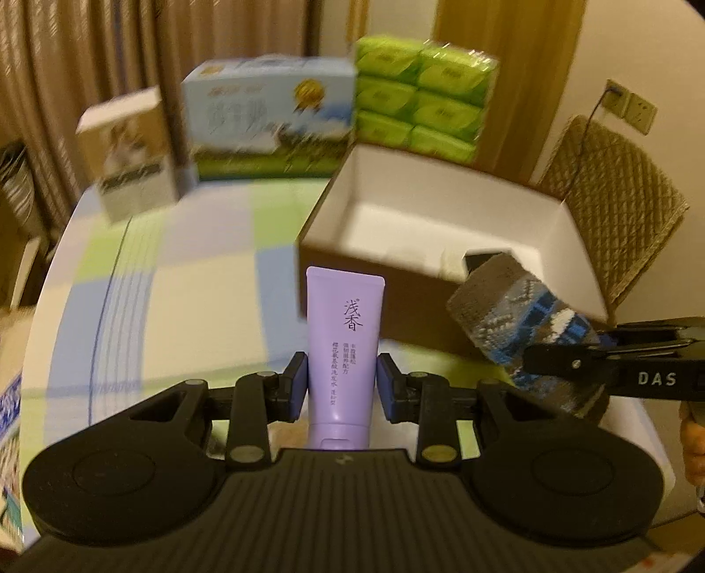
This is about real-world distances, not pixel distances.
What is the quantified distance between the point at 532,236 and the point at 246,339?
46.1 centimetres

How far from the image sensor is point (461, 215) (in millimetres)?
495

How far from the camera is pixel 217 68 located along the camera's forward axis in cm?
43.0

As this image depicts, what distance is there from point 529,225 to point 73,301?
70.3 centimetres

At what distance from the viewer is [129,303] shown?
361mm

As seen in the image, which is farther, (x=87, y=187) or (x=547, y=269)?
(x=87, y=187)

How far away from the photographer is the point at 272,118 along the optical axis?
47.0cm

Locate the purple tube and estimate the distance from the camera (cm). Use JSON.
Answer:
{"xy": [343, 348], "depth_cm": 14.6}

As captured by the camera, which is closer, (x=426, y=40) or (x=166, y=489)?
(x=166, y=489)

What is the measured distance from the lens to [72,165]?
1.024 metres

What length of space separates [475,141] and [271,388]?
23.53 inches

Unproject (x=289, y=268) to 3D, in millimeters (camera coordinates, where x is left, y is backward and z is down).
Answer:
(72, -427, -17)

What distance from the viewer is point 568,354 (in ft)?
0.493

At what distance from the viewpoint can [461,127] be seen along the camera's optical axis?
54.1 centimetres

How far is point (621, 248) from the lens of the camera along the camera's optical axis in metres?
0.616

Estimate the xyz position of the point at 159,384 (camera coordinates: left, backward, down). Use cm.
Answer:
(19.8, -30.2, 11.0)

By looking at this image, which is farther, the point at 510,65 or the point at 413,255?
the point at 510,65

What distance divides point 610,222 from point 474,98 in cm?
51.8
